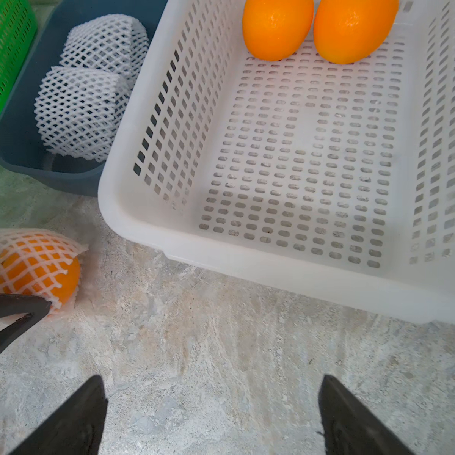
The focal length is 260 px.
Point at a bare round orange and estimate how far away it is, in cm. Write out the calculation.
Position in the image: (276, 21)
Endpoints: (242, 30), (309, 30)
Size in pixels = 309 - 242 = 67 px
Physical size ≈ 7.1 cm
Depth = focal length * physical size / size in pixels = 260 * 7.1 / 67 = 27.6 cm
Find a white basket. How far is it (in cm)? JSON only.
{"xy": [380, 185], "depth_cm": 24.3}
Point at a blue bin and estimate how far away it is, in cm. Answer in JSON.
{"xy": [21, 152], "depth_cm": 29.0}
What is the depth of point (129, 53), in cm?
30.3
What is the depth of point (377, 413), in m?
0.201
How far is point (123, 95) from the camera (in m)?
0.293
